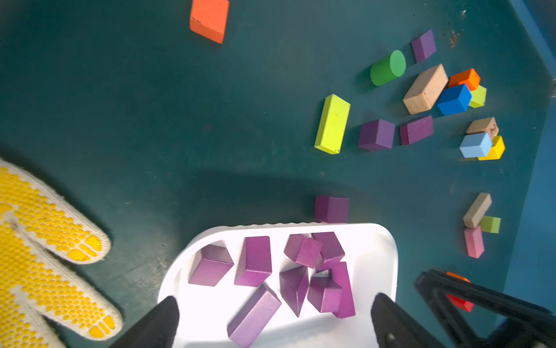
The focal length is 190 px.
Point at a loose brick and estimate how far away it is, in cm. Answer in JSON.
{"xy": [331, 209], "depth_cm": 22.7}
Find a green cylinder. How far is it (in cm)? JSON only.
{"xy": [388, 68], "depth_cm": 24.4}
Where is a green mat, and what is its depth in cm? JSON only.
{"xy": [150, 120], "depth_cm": 17.6}
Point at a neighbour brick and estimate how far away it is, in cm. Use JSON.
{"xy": [417, 130], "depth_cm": 29.4}
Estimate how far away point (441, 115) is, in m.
0.336
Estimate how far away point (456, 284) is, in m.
0.161
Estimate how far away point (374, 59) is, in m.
0.269
